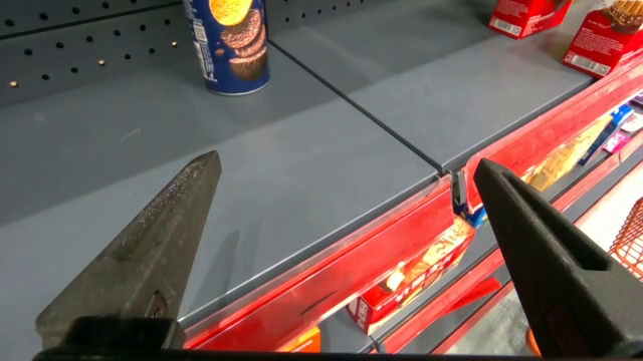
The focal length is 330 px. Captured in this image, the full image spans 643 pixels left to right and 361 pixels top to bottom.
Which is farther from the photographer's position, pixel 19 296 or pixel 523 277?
pixel 19 296

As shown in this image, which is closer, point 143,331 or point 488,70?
point 143,331

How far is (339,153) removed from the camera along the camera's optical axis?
0.258 m

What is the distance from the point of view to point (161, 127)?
0.271m

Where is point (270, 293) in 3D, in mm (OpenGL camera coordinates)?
(-27, -61, -182)

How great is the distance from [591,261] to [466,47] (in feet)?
1.233

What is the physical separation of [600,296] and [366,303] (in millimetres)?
447

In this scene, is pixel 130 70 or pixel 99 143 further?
pixel 130 70

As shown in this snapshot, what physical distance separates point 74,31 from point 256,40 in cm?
17.2

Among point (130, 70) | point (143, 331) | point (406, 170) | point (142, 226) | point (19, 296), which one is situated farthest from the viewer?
point (130, 70)

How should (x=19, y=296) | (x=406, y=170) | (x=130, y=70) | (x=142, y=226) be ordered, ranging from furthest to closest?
(x=130, y=70) > (x=406, y=170) > (x=19, y=296) > (x=142, y=226)

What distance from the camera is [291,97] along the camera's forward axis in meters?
0.305

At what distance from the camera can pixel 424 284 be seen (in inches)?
22.16

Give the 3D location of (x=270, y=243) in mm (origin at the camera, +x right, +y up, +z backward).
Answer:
(-30, -37, -201)

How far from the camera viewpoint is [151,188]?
22.7 centimetres

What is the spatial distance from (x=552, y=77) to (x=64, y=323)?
0.436 meters

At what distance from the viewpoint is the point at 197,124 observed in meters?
0.275

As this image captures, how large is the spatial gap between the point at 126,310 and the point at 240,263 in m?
0.125

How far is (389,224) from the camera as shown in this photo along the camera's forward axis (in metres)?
0.218

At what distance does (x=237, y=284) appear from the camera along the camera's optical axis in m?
0.182

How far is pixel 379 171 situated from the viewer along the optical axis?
0.246m

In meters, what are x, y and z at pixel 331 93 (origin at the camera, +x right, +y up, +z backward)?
(0.010, 0.083, -0.312)

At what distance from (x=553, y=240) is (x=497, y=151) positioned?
20.6 centimetres
